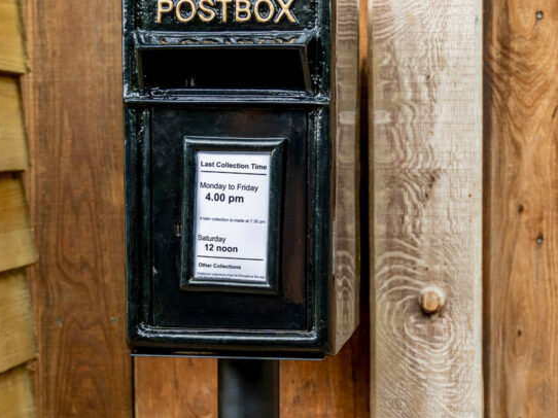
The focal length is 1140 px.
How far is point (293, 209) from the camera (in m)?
1.491
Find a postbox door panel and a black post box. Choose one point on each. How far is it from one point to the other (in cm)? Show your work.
Postbox door panel: pixel (171, 221), depth ≈ 151.1 cm
Black post box: pixel (240, 160), depth ≈ 149.0 cm
Offset in the image plane ≈ 12.2 cm
Depth offset = 151.1 - 149.0 = 2.1 cm
Distance = sqrt(offset in the image plane^2 + depth offset^2) = sqrt(12.2^2 + 2.1^2) = 12.4 cm
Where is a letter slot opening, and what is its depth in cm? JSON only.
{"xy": [224, 67], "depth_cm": 148.4}
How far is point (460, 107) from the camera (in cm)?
170.6
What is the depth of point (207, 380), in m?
1.884
